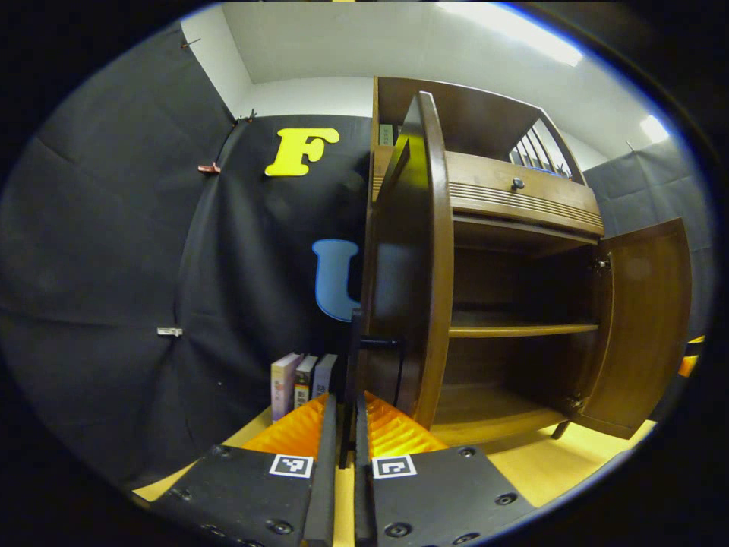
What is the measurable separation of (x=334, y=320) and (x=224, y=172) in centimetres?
81.9

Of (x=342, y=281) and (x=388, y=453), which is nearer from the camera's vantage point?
(x=388, y=453)

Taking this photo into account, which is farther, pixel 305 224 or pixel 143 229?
pixel 305 224

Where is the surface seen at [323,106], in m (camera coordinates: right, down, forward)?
(-0.197, -1.009, 0.991)

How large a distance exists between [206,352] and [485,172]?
1.042m

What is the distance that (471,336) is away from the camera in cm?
37.8

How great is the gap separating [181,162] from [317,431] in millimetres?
946

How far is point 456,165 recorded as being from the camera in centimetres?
41.9

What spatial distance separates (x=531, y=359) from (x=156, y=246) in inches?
51.09

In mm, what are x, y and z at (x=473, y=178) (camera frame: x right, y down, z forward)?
(217, -210, 412)

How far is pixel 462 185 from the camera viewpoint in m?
0.410

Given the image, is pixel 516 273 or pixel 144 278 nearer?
pixel 144 278

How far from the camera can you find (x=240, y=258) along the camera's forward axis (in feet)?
2.617

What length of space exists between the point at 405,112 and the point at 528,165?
0.538 meters

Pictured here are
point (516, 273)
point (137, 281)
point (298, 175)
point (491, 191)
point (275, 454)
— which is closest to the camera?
point (275, 454)

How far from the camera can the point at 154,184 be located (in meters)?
0.482

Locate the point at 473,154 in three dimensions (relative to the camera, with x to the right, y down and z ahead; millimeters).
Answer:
(500, -604, 894)

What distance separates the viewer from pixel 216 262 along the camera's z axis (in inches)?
30.31

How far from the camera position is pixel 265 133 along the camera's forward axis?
2.945ft

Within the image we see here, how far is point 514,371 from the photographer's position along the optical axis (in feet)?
2.401

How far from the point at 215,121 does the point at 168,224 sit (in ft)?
1.944

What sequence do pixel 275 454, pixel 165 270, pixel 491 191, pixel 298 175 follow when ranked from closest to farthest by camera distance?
pixel 275 454 → pixel 491 191 → pixel 165 270 → pixel 298 175

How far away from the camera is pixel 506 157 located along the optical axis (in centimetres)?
83.9
